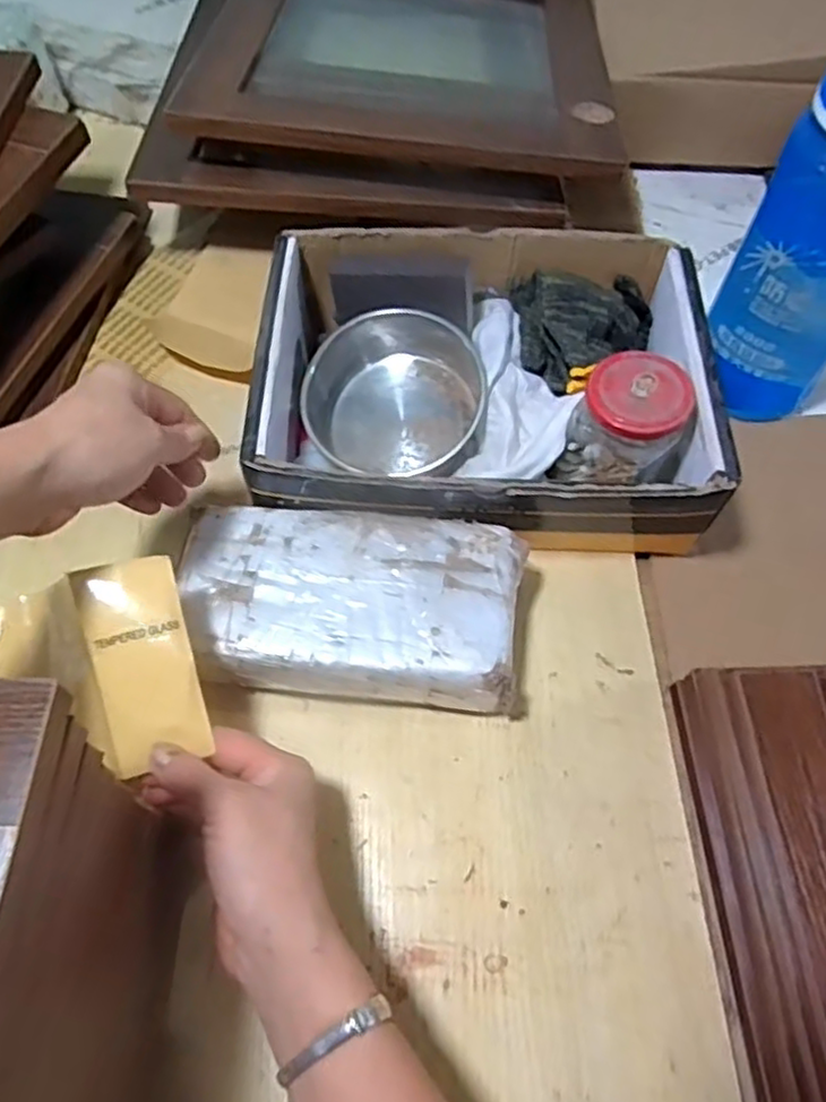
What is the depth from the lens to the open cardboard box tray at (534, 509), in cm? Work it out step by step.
Edge pixels: (243, 425), (736, 444)
Actual size parallel to the image plane ≈ 34.9 cm
Size in pixels = √((736 - 243)² + (444 - 425)²) = 493 px
Focal length ≈ 740 px
Depth = focal length × actual size / size in pixels = 740 × 34.9 / 493 = 52.4 cm
